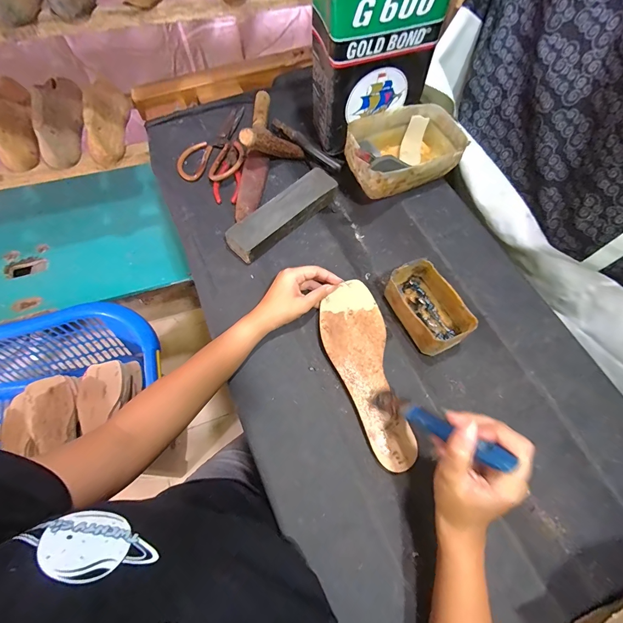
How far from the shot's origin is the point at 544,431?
0.418m

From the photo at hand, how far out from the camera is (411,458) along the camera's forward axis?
14.91 inches

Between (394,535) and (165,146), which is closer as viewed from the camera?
(394,535)

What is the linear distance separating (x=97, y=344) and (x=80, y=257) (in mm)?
221

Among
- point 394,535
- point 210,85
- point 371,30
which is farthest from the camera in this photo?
point 210,85

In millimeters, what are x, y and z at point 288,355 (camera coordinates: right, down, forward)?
(-30, 58, 433)

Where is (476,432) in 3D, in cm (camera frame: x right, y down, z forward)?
(13.4, 9.9, 26.4)

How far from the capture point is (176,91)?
2.059ft

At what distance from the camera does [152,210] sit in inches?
33.23

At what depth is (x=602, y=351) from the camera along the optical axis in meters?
0.624

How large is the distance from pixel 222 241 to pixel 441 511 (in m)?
0.441

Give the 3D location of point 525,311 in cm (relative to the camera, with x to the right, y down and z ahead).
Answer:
(31.1, 0.0, 47.0)

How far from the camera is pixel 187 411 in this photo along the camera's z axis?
36.7 cm

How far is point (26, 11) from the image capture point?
402mm

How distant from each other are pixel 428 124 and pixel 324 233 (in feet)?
0.906

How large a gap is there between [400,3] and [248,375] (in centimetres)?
50.0

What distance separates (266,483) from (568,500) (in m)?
0.370

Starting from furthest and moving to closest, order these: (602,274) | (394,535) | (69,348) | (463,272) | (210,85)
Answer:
(69,348)
(210,85)
(602,274)
(463,272)
(394,535)

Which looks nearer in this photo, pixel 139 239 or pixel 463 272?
pixel 463 272

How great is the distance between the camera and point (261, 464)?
1.231 feet

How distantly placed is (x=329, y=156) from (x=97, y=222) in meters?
0.629

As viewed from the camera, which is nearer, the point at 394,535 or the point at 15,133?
the point at 394,535

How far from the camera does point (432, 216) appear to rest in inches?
21.16
